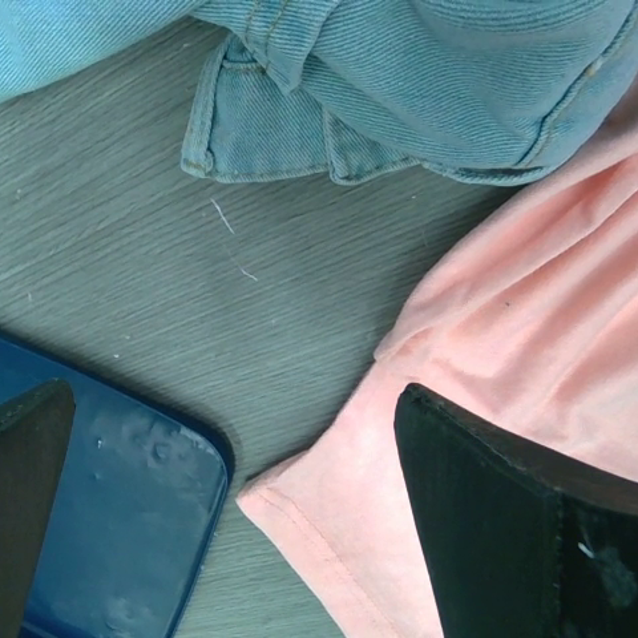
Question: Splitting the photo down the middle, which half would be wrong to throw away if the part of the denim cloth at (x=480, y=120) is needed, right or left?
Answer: Right.

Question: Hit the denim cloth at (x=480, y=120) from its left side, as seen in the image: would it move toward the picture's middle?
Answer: No.

